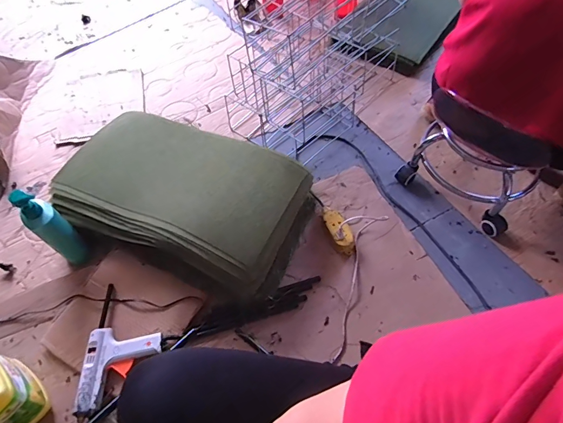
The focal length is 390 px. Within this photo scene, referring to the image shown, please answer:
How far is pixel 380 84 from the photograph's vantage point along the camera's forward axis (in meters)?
1.298

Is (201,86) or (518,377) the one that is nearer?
(518,377)

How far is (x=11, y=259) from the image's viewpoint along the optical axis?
1002 millimetres

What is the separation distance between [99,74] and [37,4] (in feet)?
2.096

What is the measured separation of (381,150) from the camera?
3.791 feet

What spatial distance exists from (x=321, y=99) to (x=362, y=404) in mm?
1090

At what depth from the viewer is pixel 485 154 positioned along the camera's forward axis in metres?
0.893

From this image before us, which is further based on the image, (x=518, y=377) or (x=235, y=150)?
(x=235, y=150)

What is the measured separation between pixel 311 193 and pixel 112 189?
51.1cm

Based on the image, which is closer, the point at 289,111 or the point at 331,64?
the point at 331,64

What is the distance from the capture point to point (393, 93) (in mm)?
1285

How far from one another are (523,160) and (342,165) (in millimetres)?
456

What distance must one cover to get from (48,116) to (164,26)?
0.590m

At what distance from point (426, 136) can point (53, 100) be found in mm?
1222

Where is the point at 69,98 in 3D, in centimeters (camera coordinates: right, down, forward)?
(-73.0, -39.0, 133.3)

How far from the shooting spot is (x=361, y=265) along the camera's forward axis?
0.958m

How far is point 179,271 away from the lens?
0.906 m

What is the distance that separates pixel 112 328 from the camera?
878mm

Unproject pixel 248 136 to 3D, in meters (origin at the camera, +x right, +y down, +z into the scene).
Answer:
(-0.104, -0.235, 1.208)

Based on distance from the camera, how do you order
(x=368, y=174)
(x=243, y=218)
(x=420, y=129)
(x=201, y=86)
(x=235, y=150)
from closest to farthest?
1. (x=243, y=218)
2. (x=235, y=150)
3. (x=368, y=174)
4. (x=420, y=129)
5. (x=201, y=86)

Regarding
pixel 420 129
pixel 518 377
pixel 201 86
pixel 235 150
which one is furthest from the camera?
pixel 201 86

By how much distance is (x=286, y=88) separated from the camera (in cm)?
126.8

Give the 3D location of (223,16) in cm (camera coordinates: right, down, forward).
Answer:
(-23.5, -78.8, 156.6)
